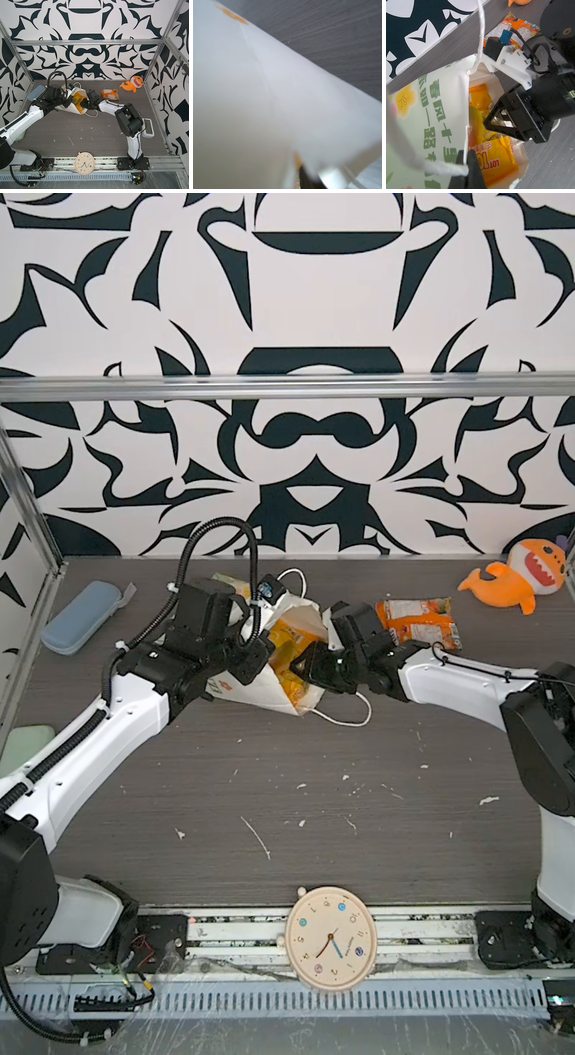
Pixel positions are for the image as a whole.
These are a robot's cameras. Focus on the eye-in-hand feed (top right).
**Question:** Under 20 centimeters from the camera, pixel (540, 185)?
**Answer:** No.

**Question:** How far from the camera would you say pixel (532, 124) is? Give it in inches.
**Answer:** 6 inches.

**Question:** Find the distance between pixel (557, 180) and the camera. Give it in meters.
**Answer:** 0.27 meters.

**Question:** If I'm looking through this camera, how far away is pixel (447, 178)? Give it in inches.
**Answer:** 4 inches.

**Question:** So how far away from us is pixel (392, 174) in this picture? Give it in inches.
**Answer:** 5 inches.

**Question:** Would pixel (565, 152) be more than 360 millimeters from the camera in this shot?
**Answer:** No.

